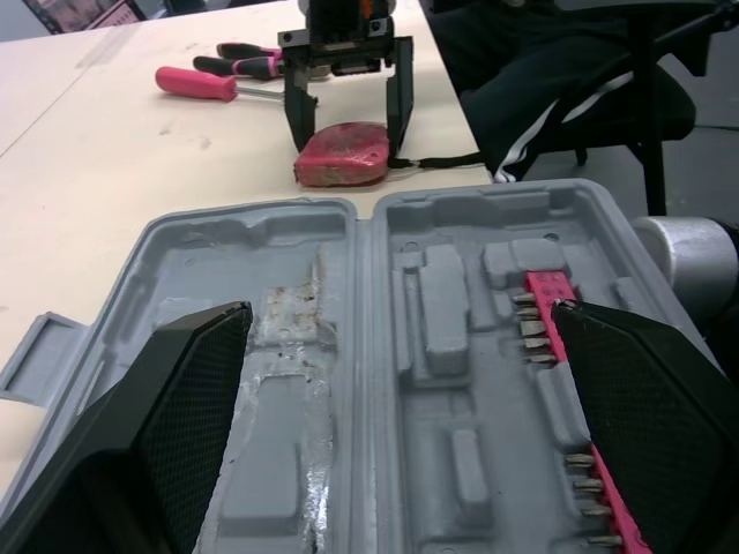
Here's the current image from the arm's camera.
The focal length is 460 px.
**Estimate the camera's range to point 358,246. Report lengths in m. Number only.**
0.237

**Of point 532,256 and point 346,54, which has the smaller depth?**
point 532,256

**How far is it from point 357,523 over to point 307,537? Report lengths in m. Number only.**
0.017

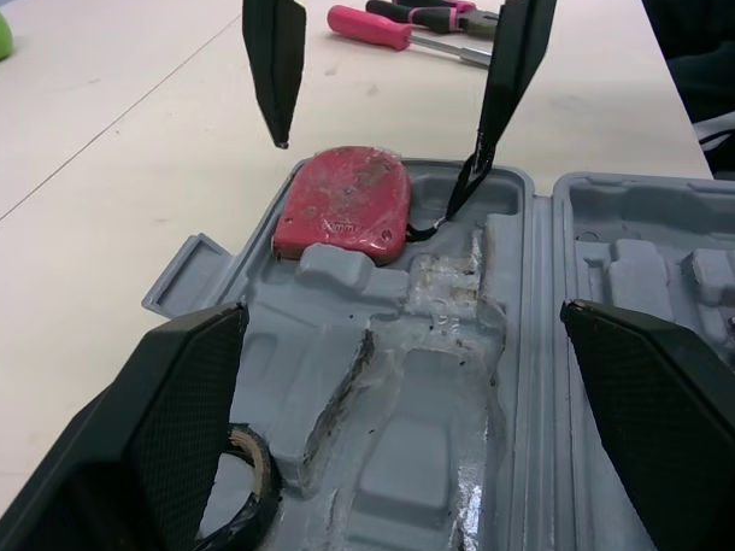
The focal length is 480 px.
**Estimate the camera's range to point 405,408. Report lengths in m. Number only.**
0.163

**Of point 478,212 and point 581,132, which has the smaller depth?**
point 478,212

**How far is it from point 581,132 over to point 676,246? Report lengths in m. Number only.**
0.115

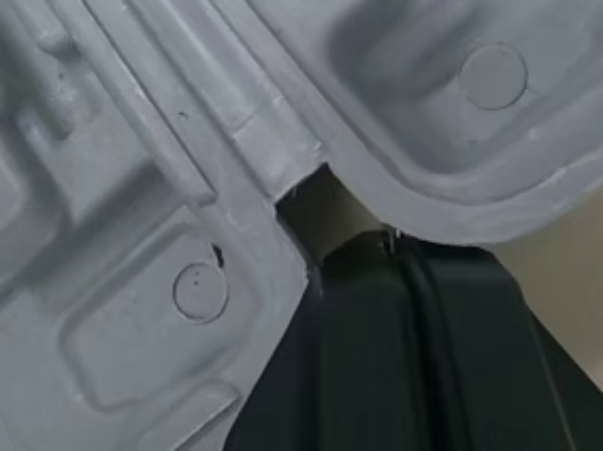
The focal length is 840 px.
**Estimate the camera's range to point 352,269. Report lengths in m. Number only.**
0.084

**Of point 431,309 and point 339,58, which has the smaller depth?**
point 431,309

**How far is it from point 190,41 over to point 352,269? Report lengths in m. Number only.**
0.035

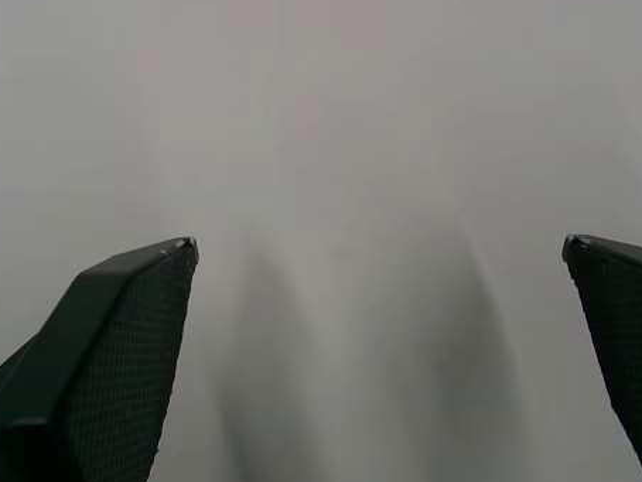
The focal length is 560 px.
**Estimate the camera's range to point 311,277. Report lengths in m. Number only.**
0.135

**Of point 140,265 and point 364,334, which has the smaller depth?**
point 140,265

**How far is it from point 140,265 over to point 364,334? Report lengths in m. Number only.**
0.065

